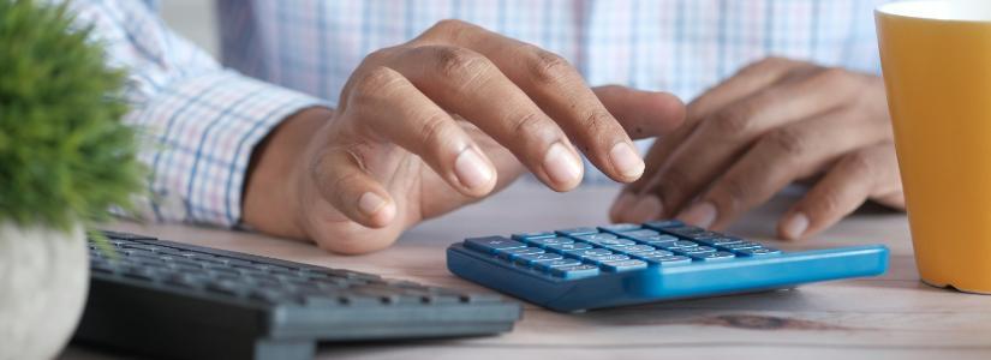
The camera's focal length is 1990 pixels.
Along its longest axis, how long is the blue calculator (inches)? The maximum extent of the blue calculator is roughly 5.5 inches.
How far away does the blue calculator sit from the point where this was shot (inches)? The camera sees the blue calculator at a depth of 24.8 inches.
